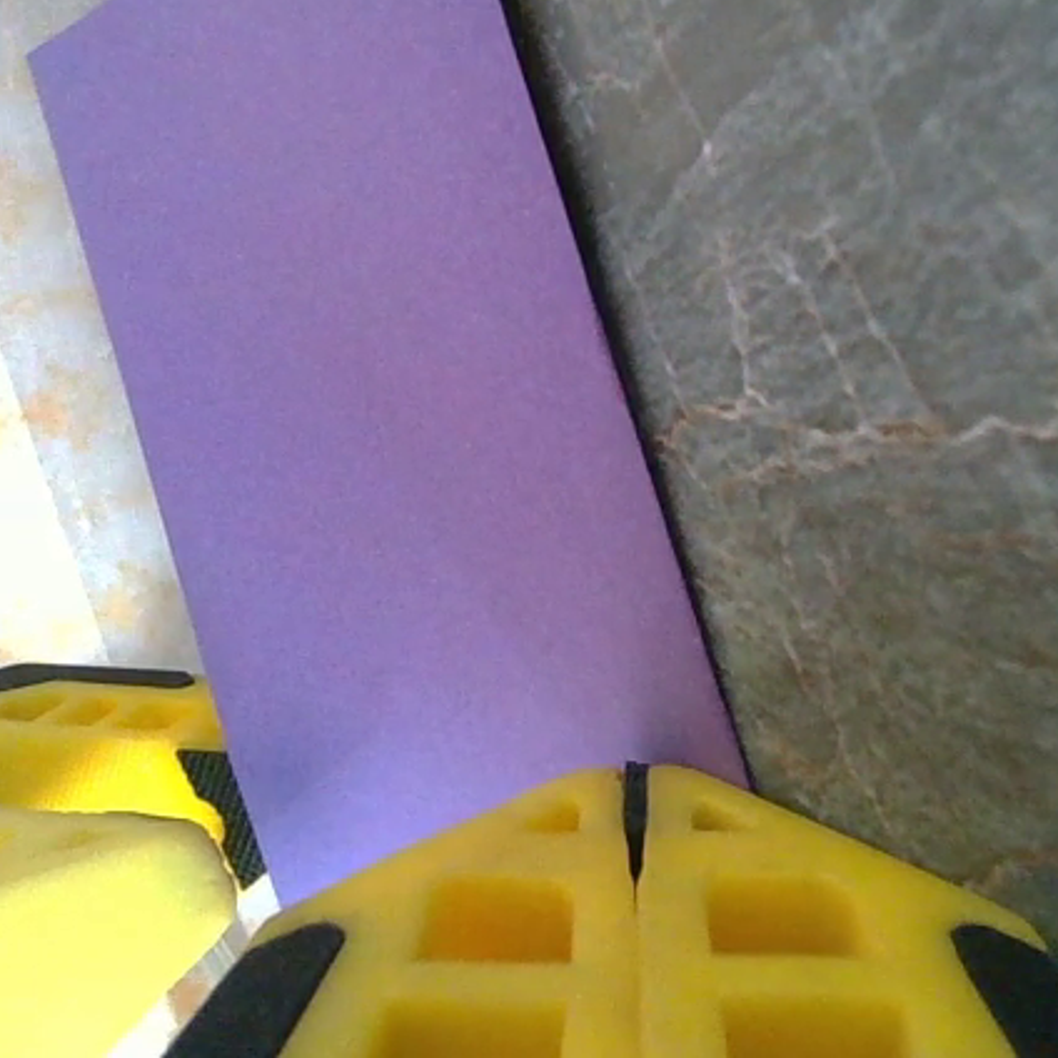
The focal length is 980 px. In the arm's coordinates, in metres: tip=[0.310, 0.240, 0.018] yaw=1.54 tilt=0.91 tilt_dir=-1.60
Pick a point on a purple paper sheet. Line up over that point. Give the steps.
Purple paper sheet: pixel (440, 602)
Spot straight below the gripper: (674, 803)
Error right in the image: about -0.026 m
Error up in the image: about 0.014 m
Image right, in the arm's axes = (cos(yaw), sin(yaw)) = (cos(1.54), sin(1.54)) = (0.031, 1.000)
Image up, in the arm's axes = (-sin(yaw), cos(yaw)) = (-1.000, 0.031)
Move = error right * image right + error up * image up = -0.026 * (0.031, 1.000) + 0.014 * (-1.000, 0.031) = (-0.015, -0.026) m
New position = tip + move = (0.310, 0.240) + (-0.015, -0.026) = (0.295, 0.214) m
Length of the move = sqrt((-0.015)^2 + (-0.026)^2) = 0.030 m
Lined up already (within 0.02 m)? 0.030 >= 0.02, so no
